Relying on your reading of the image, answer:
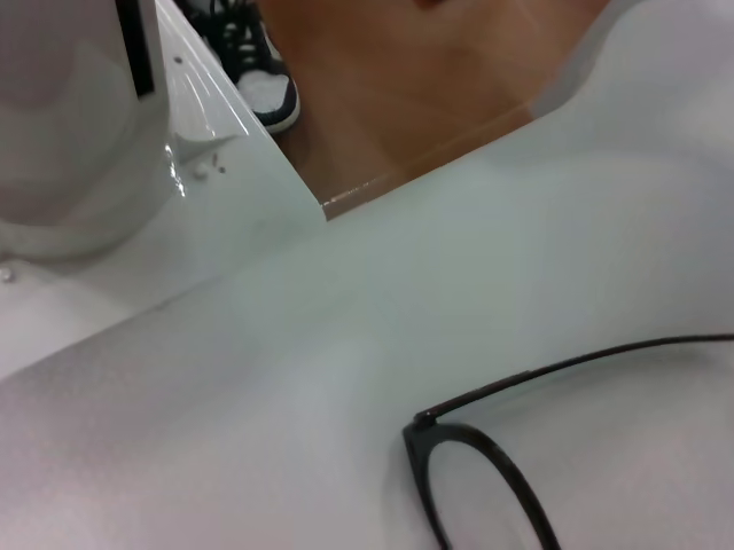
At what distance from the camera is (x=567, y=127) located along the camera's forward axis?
10.62 inches

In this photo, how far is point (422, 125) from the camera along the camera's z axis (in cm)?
103.5

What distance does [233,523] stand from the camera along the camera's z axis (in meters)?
0.209

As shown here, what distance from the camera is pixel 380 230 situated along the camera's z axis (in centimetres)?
24.2

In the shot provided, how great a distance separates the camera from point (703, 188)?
27.7cm

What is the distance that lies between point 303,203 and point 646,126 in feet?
1.651

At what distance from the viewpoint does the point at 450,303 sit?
242 mm

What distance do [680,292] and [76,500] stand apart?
218 mm

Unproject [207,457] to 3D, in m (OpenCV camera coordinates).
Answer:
(-0.051, 0.055, 0.212)

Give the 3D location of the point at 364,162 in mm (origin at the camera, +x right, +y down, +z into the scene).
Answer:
(-16, -166, 1000)

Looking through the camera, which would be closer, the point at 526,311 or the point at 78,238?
the point at 526,311

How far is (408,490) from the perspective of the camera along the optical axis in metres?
0.224

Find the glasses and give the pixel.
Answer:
[427,425]

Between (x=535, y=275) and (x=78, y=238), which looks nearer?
(x=535, y=275)

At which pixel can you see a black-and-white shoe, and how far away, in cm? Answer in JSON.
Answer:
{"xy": [262, 71], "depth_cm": 91.8}

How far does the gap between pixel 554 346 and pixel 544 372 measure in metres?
0.011

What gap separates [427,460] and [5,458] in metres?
0.125

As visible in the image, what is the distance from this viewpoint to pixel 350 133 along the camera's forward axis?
1006 mm

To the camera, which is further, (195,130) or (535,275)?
(195,130)
